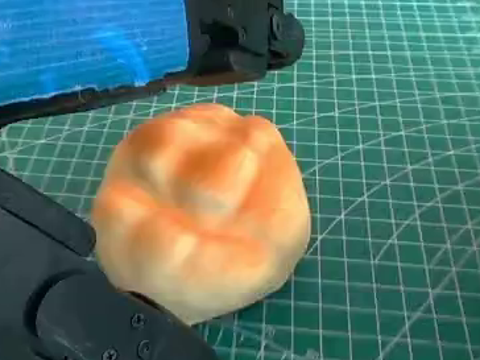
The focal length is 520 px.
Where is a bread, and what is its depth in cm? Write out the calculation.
Location: (201, 218)
Endpoints: (164, 113), (230, 310)
Apparent span = sqrt((230 - 164)^2 + (310 - 113)^2) = 208 px
Physical span: about 6.9 cm
Depth = focal length * physical span / apparent span = 520 * 6.9 / 208 = 17.2 cm
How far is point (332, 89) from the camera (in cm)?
25.3
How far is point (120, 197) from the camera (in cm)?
16.4
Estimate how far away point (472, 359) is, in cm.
16.7
